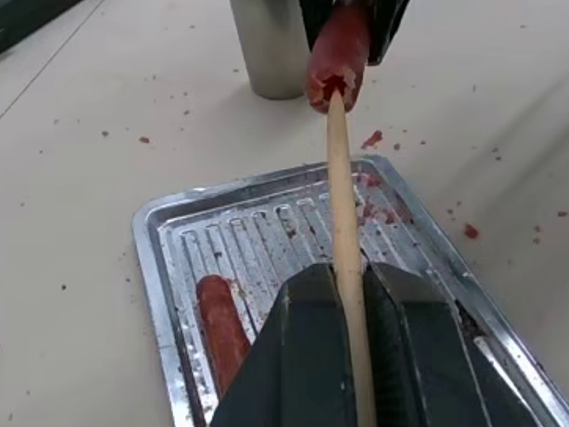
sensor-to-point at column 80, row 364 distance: 0.252 metres
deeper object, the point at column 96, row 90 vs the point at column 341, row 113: the point at column 96, row 90
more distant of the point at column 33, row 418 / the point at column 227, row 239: the point at column 227, row 239
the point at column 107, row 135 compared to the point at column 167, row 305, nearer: the point at column 167, row 305
